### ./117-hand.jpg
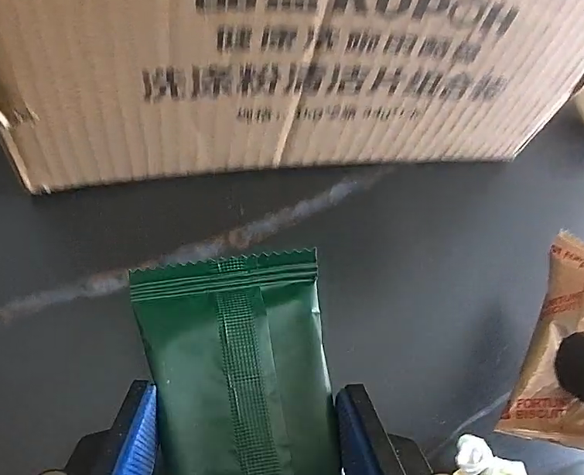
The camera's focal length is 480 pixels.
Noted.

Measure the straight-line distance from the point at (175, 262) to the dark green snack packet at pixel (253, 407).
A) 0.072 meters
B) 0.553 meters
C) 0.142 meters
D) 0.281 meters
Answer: A)
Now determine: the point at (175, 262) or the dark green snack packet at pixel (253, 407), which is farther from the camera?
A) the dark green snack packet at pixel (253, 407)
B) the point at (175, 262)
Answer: B)
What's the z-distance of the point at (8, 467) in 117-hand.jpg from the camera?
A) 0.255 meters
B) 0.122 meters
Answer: B)
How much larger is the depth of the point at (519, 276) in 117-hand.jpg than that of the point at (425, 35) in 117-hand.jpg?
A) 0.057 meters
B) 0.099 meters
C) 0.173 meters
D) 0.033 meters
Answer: A)
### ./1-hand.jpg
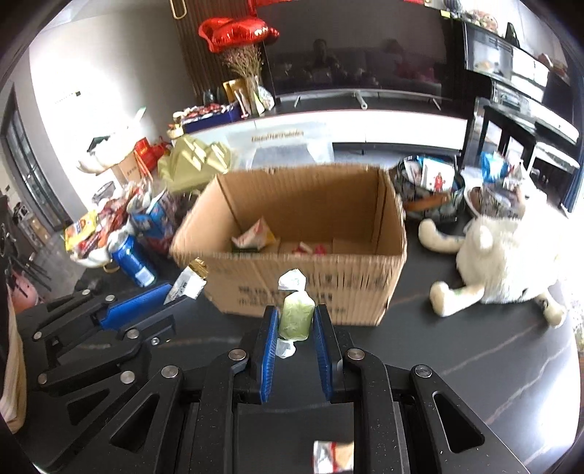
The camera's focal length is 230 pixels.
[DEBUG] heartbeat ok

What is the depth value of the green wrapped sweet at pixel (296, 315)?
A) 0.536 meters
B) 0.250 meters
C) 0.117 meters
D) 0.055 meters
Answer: C)
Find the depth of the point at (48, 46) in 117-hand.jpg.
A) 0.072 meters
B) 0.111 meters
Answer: B)
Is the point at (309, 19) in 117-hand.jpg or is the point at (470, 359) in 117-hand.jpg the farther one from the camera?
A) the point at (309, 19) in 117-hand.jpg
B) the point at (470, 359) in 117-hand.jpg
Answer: B)
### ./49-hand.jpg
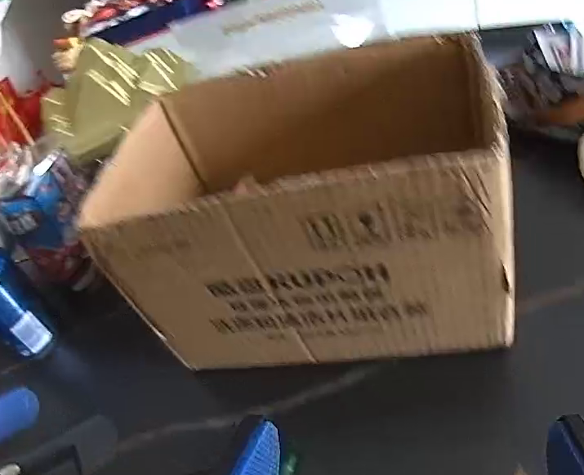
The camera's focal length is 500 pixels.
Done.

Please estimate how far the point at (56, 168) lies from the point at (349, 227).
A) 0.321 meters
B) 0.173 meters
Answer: A)
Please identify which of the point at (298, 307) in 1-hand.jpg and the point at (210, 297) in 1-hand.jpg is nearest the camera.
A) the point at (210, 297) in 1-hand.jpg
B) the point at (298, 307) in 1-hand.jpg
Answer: B)
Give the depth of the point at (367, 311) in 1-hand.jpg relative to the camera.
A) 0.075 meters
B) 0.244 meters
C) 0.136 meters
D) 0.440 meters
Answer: B)
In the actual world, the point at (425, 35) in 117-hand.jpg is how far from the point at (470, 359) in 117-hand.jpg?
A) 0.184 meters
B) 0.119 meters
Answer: B)
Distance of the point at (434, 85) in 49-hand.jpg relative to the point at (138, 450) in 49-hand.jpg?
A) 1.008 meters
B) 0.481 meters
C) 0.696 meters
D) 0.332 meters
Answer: D)
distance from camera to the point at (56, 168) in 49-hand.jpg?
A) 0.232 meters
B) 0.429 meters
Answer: B)
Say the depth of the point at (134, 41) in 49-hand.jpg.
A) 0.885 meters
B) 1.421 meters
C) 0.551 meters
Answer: B)
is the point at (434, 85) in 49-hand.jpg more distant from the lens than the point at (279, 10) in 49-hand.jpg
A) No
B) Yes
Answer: A)
